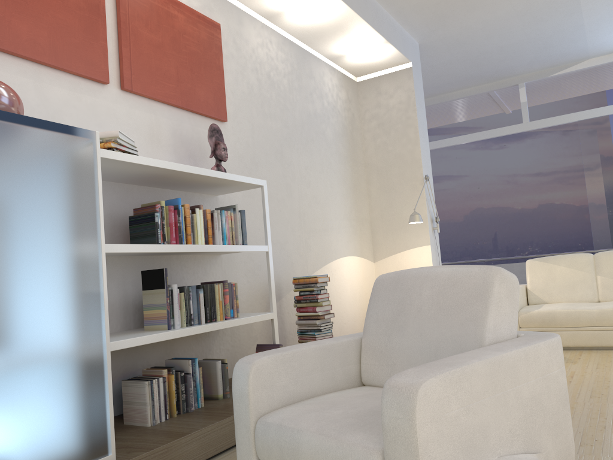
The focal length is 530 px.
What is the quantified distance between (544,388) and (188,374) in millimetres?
1903

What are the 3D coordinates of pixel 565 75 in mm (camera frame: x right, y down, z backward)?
(3846, -2299, -7886)

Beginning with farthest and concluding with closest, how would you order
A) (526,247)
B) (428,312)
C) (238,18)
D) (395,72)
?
(526,247) > (395,72) > (238,18) > (428,312)

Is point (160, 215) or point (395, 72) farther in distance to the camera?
point (395, 72)

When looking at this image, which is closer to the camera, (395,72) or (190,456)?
(190,456)

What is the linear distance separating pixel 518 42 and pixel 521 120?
7738 mm

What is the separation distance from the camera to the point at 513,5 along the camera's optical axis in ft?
18.9

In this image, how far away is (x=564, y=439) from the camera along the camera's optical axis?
1.83m

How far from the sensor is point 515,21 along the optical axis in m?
6.16

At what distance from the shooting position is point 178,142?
3700 mm

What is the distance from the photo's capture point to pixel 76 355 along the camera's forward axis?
209 cm

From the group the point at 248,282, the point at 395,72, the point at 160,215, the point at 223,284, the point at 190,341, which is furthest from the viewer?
the point at 395,72

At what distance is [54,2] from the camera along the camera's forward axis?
2933 millimetres

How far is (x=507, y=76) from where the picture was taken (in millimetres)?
8008

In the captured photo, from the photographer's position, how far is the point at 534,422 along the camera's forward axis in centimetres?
170

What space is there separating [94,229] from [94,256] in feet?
0.38

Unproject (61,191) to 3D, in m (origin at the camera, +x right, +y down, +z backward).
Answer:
(-0.98, -0.15, -2.11)

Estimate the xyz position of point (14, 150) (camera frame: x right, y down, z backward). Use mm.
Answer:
(-1083, -296, -1966)

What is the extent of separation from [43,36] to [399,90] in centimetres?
429

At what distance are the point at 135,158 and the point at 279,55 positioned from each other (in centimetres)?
267

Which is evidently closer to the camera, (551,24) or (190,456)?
(190,456)

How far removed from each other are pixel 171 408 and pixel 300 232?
7.89 feet

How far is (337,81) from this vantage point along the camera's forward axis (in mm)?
6060
